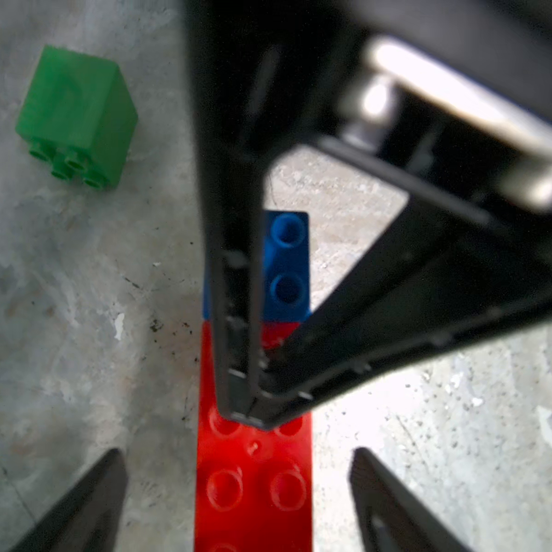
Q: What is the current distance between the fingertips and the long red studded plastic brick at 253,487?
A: Approximately 1.1 cm.
